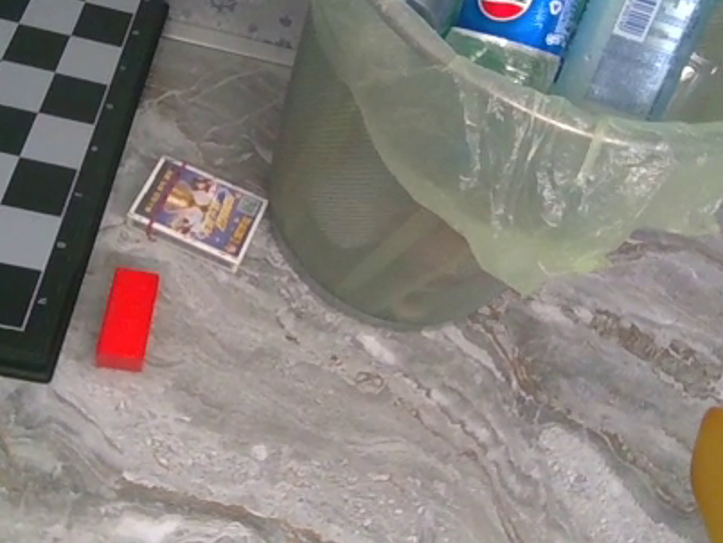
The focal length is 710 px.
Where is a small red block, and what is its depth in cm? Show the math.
Pixel: (132, 301)
Opposite edges: (117, 367), (138, 270)
Size in the image = sqrt((138 - 117)^2 + (367 - 270)^2) = 99 px
Physical size ≈ 6.4 cm
Depth = focal length * physical size / size in the image = 710 * 6.4 / 99 = 45.9 cm
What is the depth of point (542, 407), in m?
0.529
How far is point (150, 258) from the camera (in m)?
0.514
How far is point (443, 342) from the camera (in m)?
0.537
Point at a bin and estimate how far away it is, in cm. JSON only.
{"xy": [436, 186], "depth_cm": 31.3}
